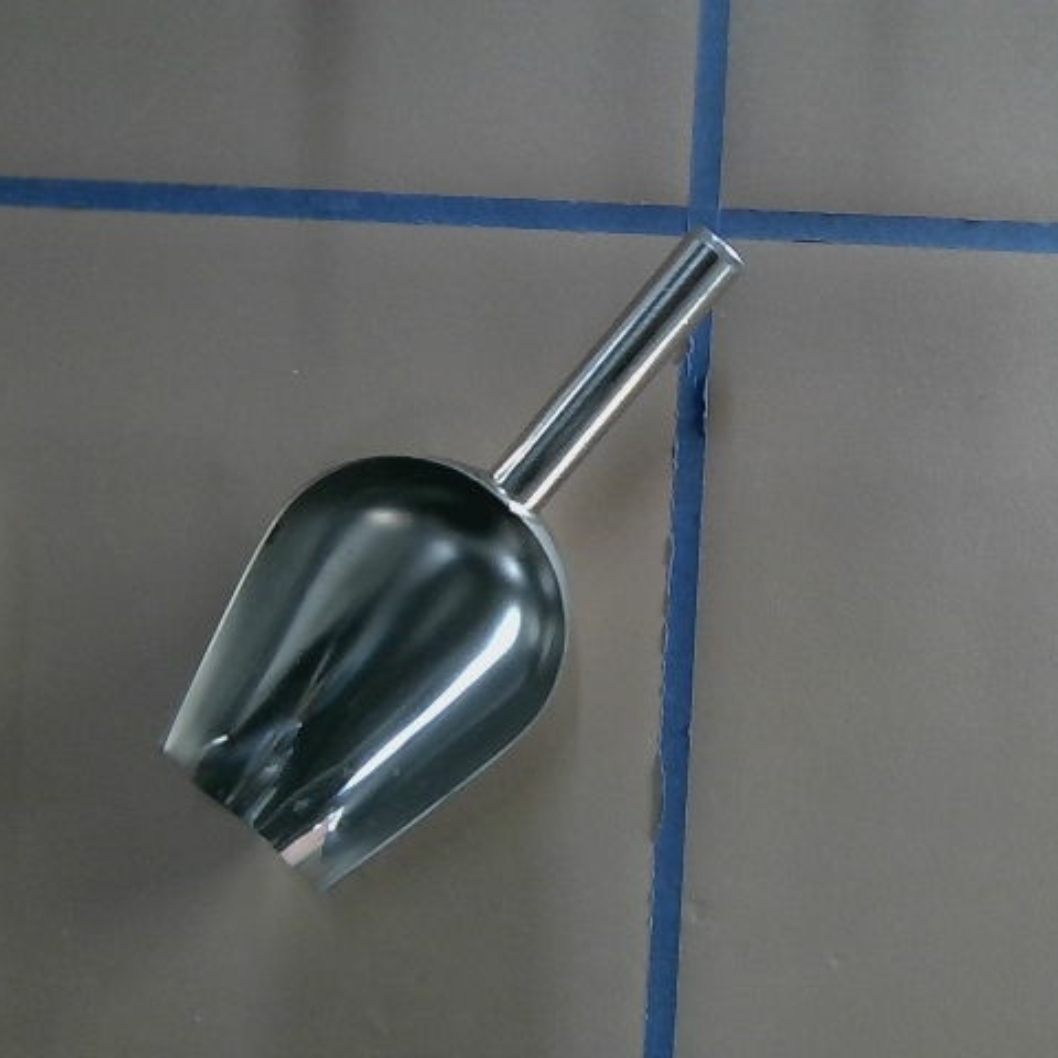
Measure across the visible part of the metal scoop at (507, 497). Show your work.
True span: about 23.1 cm
Endpoints: (239, 816), (723, 241)
Span in pixels = sqrt((723 - 239)^2 + (816 - 241)^2) = 752 px
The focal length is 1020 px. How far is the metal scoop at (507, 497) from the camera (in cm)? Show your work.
Distance from the camera = focal length * true span / span in pixels = 1020 * 23.1 / 752 = 31.3 cm
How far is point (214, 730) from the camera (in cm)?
31.9
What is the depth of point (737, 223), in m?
0.35
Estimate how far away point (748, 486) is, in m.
0.35
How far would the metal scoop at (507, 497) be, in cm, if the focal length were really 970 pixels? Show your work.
Distance from the camera = focal length * true span / span in pixels = 970 * 23.1 / 752 = 29.8 cm
